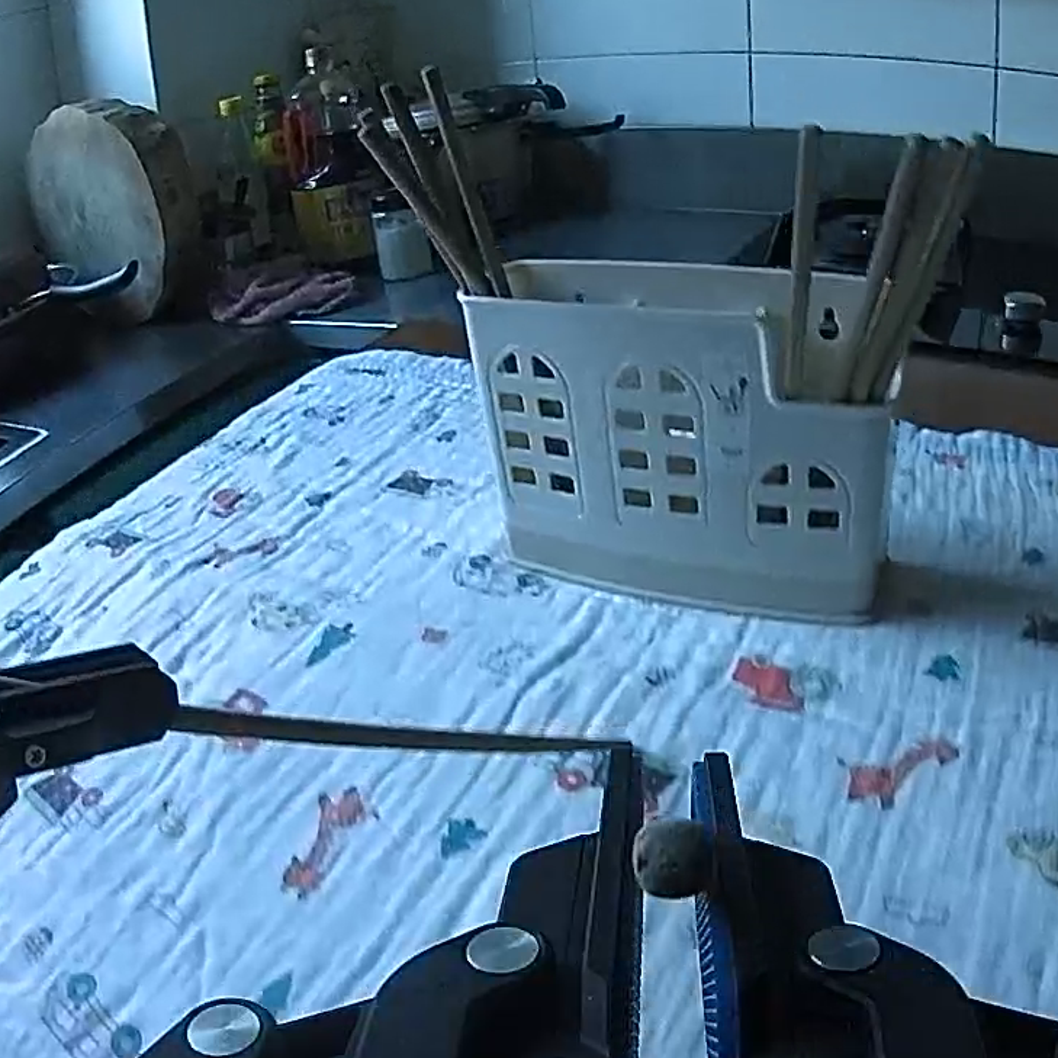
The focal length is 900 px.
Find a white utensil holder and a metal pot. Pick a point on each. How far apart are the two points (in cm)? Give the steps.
White utensil holder: at (653, 462), depth ≈ 38.9 cm
Metal pot: at (0, 317), depth ≈ 79.3 cm
Difference across the image ≈ 77.8 cm
Depth difference = 79.3 - 38.9 = 40.4 cm
Straight-line distance = sqrt(difference across the image^2 + depth difference^2) = sqrt(77.8^2 + 40.4^2) = 87.7 cm
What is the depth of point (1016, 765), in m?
0.318
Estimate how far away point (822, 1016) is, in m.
0.071
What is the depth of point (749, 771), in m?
0.328
